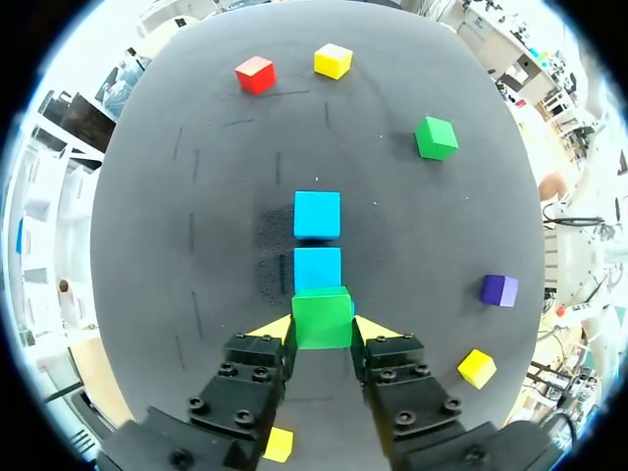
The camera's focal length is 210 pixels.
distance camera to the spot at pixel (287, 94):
17.5 cm
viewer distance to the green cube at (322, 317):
10.1 cm
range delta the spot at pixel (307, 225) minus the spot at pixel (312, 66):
-4.7 cm
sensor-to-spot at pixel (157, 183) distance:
16.0 cm
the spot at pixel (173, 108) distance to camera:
16.9 cm
